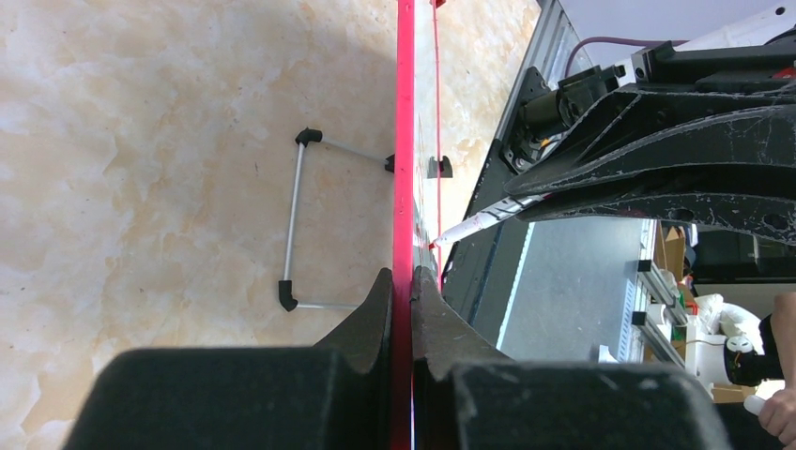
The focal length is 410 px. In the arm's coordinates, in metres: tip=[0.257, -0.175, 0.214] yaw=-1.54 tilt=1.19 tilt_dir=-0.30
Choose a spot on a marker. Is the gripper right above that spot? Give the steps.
Marker: at (510, 206)
Going straight down, the gripper lands at: (233, 292)
Gap right in the image ≈ 0.084 m
Gap up in the image ≈ 0.043 m
Image right, in the arm's axes = (cos(yaw), sin(yaw)) = (cos(-1.54), sin(-1.54)) = (0.031, -1.000)
Image up, in the arm's axes = (-sin(yaw), cos(yaw)) = (1.000, 0.031)
Move = gap right · image right + gap up · image up = 0.084 · (0.031, -1.000) + 0.043 · (1.000, 0.031) = (0.046, -0.083) m
New position = tip + move = (0.257, -0.175) + (0.046, -0.083) = (0.303, -0.258) m
Distance to move = √(0.046² + (-0.083)²) = 0.095 m
Lined up (within 0.02 m)? 0.095 ≥ 0.02, so no
